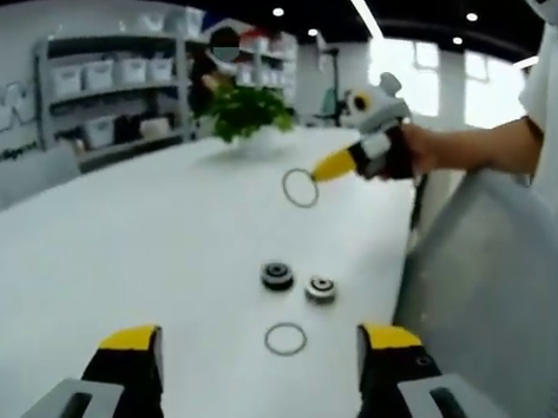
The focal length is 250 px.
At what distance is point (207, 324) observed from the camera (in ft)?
0.842

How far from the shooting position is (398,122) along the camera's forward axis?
279 mm

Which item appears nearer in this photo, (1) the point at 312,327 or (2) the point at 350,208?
(1) the point at 312,327

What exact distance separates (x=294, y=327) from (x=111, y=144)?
2.416 meters

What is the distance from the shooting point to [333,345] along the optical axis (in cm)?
23.5

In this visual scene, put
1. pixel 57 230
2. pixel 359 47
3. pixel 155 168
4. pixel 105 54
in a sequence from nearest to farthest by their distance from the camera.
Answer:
pixel 57 230
pixel 155 168
pixel 105 54
pixel 359 47

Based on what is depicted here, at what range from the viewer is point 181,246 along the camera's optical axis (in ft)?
1.317

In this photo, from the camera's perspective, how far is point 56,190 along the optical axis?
0.694 m

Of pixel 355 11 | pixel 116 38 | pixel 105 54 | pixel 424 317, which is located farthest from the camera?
pixel 355 11

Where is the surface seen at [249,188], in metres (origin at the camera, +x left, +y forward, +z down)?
(0.077, 0.656, -0.054)

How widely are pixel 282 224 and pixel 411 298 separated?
0.875 feet

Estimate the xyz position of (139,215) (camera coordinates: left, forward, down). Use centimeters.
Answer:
(31.4, 50.8, 1.4)

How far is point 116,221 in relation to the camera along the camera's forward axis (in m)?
0.480

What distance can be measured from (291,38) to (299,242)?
16.249 ft

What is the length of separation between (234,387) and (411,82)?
5.377 m

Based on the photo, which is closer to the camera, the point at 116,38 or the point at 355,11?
the point at 116,38

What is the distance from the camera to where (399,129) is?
275 mm

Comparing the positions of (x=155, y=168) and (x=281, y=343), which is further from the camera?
(x=155, y=168)

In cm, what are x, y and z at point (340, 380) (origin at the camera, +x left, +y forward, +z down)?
(-6.3, 19.5, 16.2)

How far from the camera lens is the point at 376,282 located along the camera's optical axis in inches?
12.80

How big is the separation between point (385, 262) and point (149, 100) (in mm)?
3069

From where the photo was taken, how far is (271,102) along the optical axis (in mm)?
869

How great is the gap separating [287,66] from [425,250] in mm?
4685
